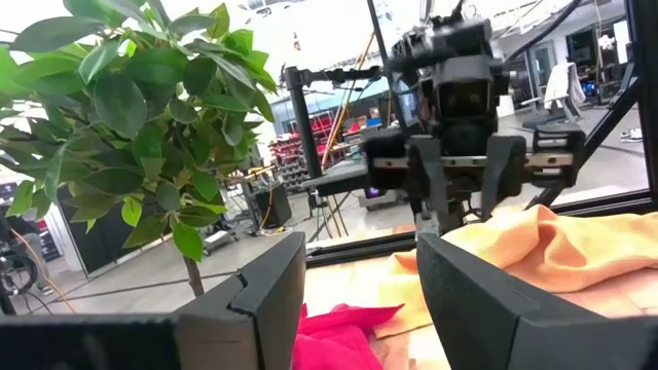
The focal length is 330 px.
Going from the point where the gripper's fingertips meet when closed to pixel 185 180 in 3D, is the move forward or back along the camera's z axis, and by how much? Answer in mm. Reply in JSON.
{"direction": "forward", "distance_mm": 137}

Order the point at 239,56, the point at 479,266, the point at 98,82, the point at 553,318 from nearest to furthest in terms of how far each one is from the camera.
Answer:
the point at 553,318 → the point at 479,266 → the point at 98,82 → the point at 239,56

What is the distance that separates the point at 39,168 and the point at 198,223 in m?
0.111

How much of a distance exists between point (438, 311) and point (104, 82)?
0.218 meters

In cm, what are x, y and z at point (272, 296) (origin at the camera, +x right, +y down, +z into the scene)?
(-1.2, 2.2, 6.8)

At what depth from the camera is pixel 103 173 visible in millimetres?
227

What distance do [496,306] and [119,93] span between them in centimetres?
22.5

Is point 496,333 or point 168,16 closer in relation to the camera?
point 496,333

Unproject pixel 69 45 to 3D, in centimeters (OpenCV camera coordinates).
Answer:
(-15.3, -8.3, 19.2)

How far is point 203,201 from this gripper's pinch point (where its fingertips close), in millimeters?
185

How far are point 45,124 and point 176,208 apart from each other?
0.117 m

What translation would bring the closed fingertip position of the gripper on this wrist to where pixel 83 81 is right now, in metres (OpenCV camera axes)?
(-0.147, -0.078, 0.072)

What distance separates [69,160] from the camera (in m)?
0.222

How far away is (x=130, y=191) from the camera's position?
0.232 meters

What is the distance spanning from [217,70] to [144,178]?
0.092 m

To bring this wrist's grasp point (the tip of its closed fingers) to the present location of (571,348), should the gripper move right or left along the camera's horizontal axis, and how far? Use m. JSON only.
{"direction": "right", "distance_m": 0.024}

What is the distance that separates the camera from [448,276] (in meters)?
0.082

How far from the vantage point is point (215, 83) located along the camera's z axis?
0.764 feet

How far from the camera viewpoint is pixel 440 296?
0.286 feet

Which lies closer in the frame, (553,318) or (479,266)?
(553,318)

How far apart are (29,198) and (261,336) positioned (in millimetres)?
270

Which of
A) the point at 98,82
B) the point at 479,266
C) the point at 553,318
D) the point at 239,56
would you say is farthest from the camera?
the point at 239,56

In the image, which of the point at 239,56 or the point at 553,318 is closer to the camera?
the point at 553,318

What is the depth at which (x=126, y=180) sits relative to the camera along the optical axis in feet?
0.757

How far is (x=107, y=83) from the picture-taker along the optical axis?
19.7cm

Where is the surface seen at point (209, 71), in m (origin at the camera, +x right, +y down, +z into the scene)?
(-0.083, -0.079, 0.224)

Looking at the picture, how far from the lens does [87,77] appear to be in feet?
0.596
